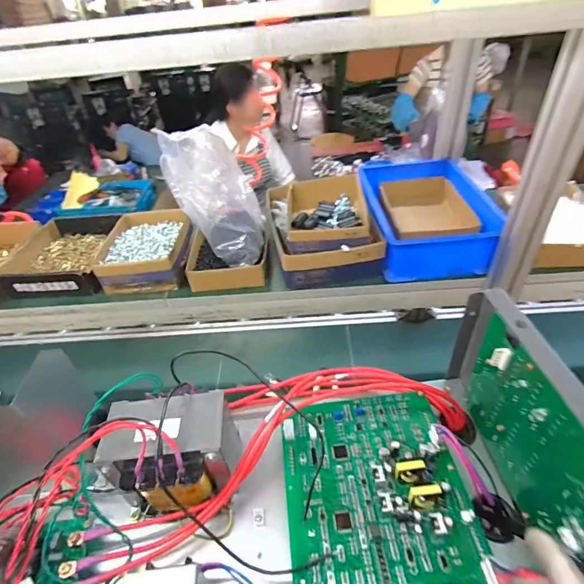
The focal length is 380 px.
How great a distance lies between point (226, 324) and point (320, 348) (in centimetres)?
31.3

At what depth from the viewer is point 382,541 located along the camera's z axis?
1.102 ft

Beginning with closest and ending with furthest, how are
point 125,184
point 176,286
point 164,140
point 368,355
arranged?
point 164,140 < point 176,286 < point 368,355 < point 125,184

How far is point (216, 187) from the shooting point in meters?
0.637

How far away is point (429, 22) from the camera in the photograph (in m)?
0.358

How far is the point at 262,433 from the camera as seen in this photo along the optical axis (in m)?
0.385

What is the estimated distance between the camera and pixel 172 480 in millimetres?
340

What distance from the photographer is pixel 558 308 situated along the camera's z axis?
1.197 m

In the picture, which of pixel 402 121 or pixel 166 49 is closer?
pixel 166 49

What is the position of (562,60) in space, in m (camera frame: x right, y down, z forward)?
(0.298, -0.255, 0.414)

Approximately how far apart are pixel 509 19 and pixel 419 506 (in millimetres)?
465

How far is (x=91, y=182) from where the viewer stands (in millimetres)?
1926

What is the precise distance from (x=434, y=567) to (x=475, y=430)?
6.12 inches

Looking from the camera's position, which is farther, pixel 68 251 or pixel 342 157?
pixel 342 157

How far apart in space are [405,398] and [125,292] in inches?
19.60

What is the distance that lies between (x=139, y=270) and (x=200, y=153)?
0.216 m

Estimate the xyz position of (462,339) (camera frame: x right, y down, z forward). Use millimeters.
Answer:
(199, 56, 438)

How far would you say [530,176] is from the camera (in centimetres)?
49.1

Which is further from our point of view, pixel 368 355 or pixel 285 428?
pixel 368 355

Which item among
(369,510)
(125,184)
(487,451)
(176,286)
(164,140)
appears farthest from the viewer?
(125,184)

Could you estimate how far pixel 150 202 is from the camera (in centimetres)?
182.5

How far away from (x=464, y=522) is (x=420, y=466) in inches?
2.22

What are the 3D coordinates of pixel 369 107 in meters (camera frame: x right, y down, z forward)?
(0.531, -1.259, 2.566)
